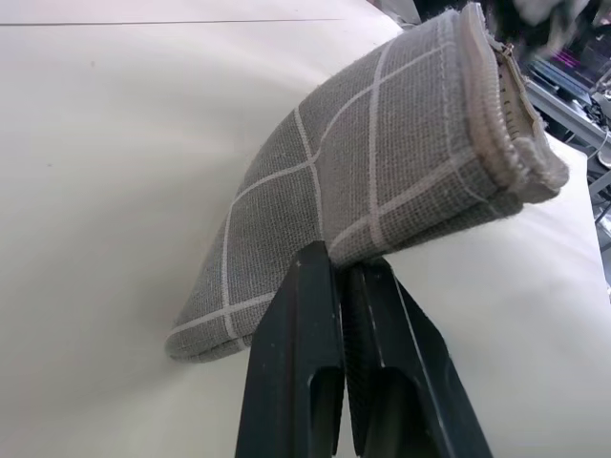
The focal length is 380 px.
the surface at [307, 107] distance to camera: 13.4 centimetres
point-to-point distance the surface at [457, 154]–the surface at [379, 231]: 2.0 centimetres
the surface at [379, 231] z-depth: 7.4 centimetres
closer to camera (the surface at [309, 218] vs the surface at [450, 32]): the surface at [450, 32]
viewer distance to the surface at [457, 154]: 6.5 centimetres
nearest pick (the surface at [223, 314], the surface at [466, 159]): the surface at [466, 159]
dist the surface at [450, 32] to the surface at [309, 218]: 5.8 centimetres
